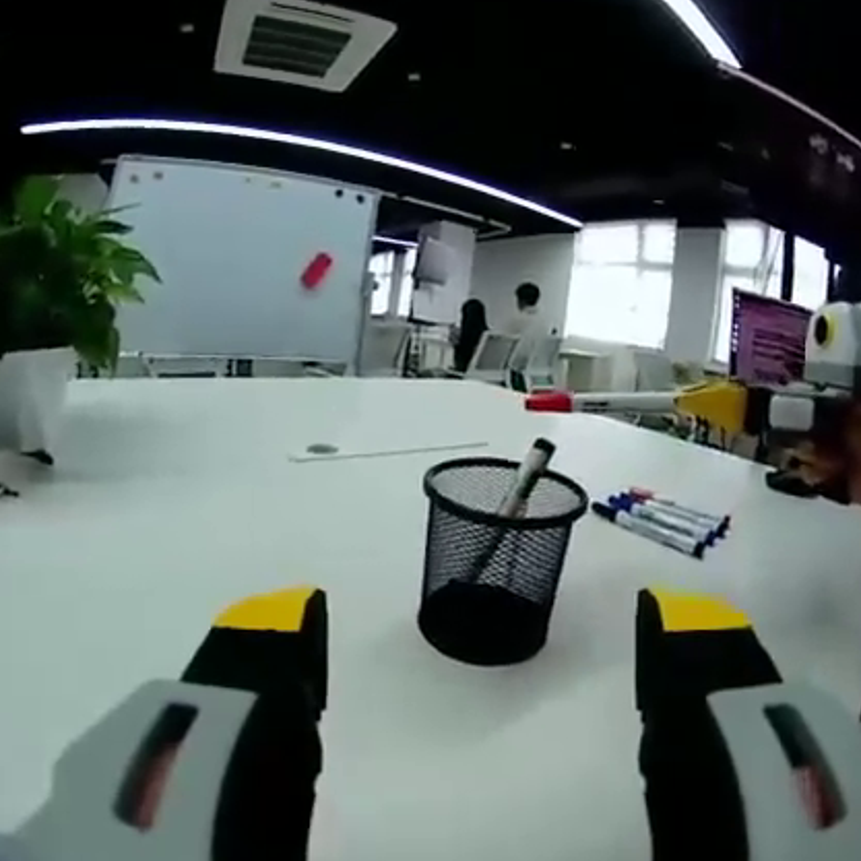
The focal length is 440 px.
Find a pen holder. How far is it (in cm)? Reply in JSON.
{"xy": [490, 564], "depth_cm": 20.8}
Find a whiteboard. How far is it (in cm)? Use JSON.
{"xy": [232, 234], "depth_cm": 115.2}
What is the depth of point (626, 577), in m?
0.33
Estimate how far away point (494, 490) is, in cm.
27.9
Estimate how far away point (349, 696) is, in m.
0.18
